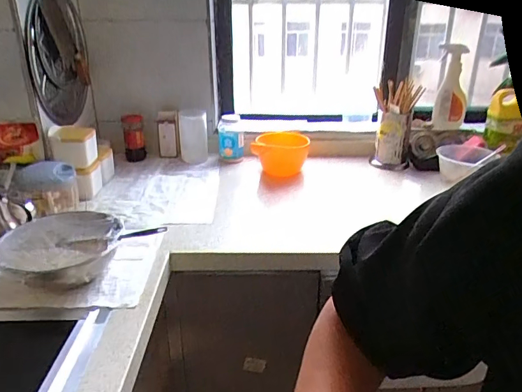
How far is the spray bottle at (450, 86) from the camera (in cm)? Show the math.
Endpoints: (457, 43), (447, 130)
True size ≈ 28.1 cm
Size in the image = √((457 - 447)² + (130 - 43)²) = 88 px
Focal length ≈ 450 px
Depth = focal length × true size / size in the image = 450 × 28.1 / 88 = 143.7 cm
